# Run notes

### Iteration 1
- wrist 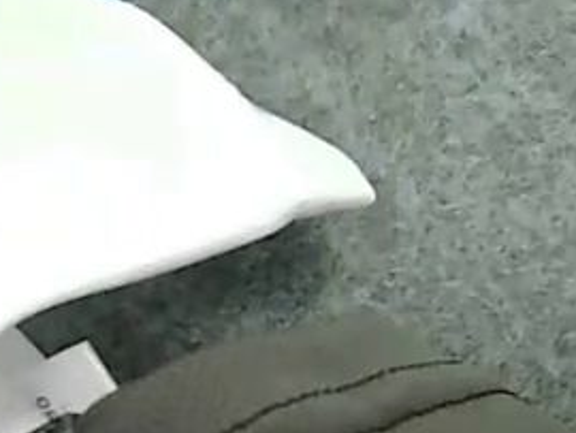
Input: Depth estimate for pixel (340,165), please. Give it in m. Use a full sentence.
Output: The estimated depth of pixel (340,165) from the camera is 0.146 m.

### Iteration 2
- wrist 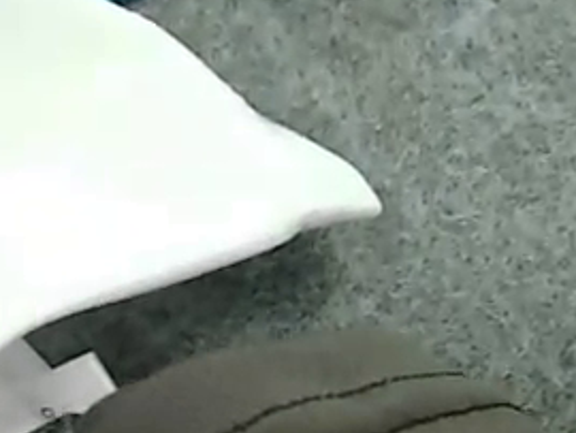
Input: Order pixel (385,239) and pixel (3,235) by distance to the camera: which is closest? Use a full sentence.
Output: Between pixel (385,239) and pixel (3,235), the one more in the foreground is pixel (3,235).
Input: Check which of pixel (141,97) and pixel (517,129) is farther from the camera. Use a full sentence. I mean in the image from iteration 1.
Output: Of the pair pixel (141,97) and pixel (517,129), the one farther out is pixel (517,129).
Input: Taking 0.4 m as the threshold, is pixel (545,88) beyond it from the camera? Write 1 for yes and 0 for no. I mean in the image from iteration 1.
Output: 0

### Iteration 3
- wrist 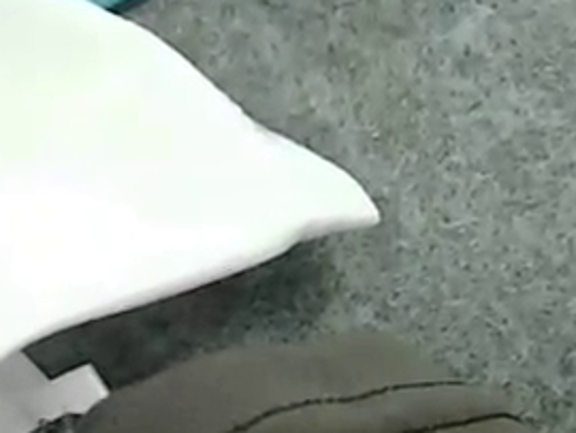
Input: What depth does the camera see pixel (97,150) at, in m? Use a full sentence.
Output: The camera sees pixel (97,150) at a depth of 0.134 m.
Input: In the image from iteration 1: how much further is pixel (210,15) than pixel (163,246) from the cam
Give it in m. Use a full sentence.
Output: Measured from the camera, pixel (210,15) sits behind pixel (163,246) by 0.041 m.
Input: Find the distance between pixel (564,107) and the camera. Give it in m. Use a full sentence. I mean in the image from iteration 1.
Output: The range from the camera to pixel (564,107) is 0.177 m.
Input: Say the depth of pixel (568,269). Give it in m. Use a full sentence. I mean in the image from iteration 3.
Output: The z-distance from the camera to pixel (568,269) is 0.170 m.
